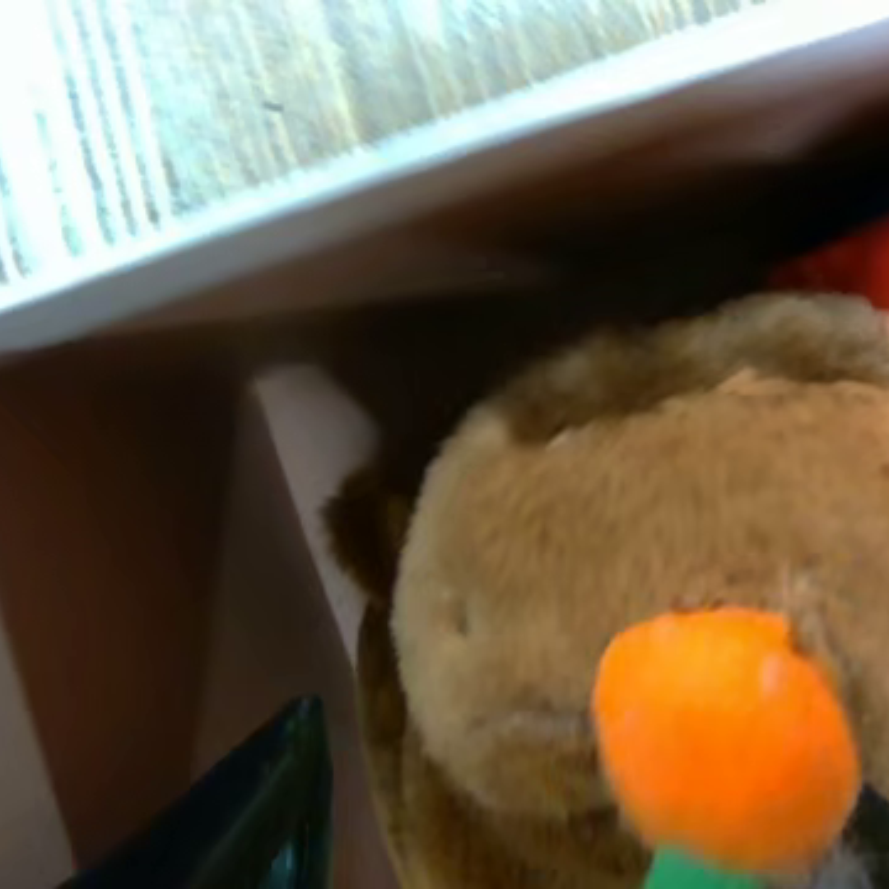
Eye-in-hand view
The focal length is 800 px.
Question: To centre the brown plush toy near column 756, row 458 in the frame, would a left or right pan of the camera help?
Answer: right

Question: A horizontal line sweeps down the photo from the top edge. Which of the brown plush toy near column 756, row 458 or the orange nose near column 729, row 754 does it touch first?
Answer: the brown plush toy

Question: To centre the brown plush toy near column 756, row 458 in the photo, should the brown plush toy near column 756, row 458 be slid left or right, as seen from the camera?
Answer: left

